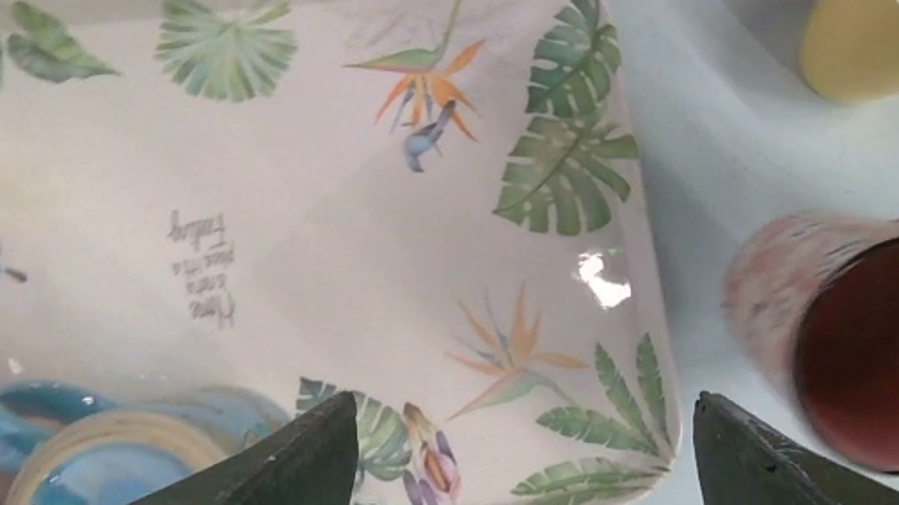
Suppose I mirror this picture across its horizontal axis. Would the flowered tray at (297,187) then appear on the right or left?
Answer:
Left
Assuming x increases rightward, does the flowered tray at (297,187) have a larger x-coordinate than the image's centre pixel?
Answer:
No
